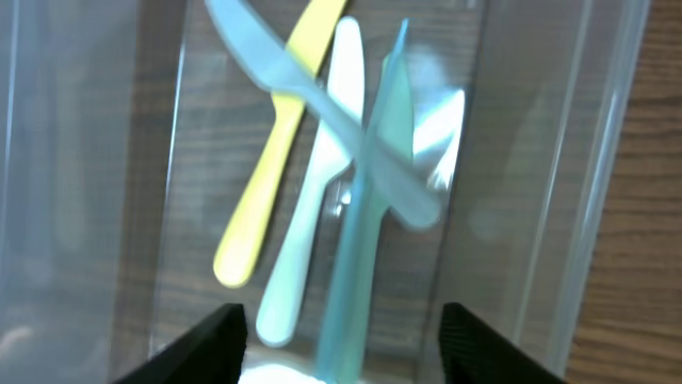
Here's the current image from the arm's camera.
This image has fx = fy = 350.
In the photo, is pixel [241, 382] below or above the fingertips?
below
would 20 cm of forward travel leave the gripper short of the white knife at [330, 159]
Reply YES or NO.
NO
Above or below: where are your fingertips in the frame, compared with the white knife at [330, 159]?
below
